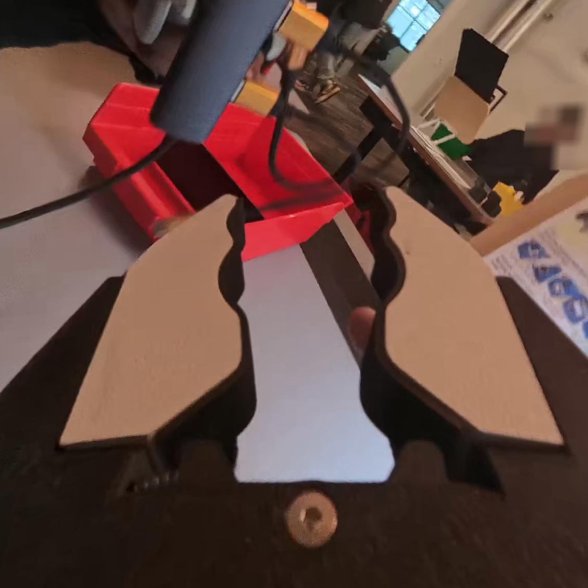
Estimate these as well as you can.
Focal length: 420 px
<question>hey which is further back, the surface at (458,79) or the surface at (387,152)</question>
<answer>the surface at (387,152)</answer>
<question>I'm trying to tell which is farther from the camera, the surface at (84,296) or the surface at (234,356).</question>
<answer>the surface at (84,296)</answer>
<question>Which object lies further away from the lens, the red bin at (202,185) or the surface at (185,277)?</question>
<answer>the red bin at (202,185)</answer>
